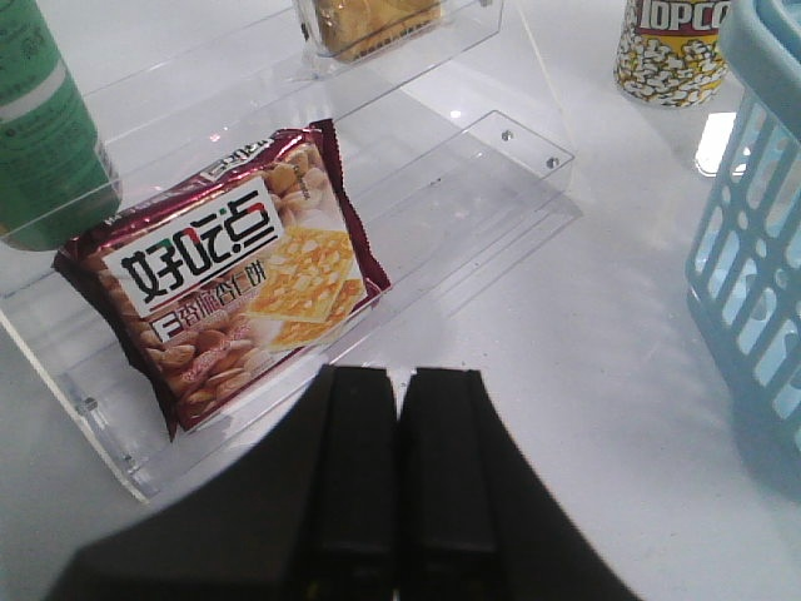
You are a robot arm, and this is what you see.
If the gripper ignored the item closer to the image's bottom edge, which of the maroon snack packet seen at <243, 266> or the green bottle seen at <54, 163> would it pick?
The green bottle
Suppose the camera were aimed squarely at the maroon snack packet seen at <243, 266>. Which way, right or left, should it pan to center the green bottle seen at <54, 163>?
Left
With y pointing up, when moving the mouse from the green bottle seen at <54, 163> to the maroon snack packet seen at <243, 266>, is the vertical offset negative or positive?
Negative
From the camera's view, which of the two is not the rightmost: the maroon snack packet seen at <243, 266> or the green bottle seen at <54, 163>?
The green bottle
